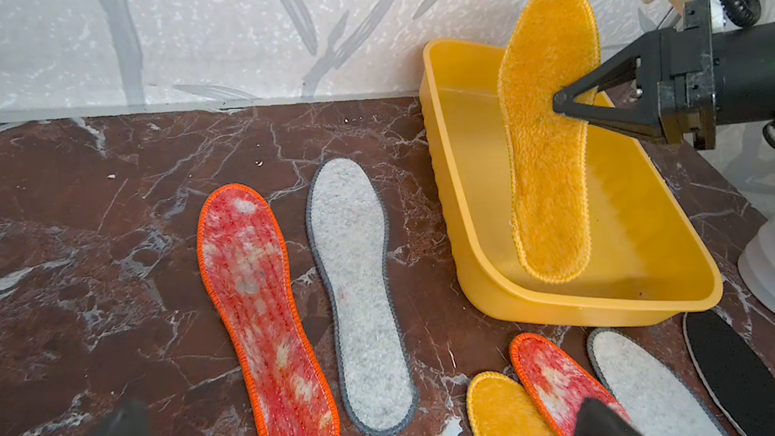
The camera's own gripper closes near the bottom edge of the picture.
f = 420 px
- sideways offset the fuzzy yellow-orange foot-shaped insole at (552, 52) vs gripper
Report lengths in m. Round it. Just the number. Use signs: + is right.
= 0.16
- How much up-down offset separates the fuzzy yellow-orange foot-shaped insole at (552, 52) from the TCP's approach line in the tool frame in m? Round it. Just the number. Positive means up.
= 0.02
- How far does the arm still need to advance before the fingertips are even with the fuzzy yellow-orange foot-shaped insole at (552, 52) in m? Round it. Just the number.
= 0.30
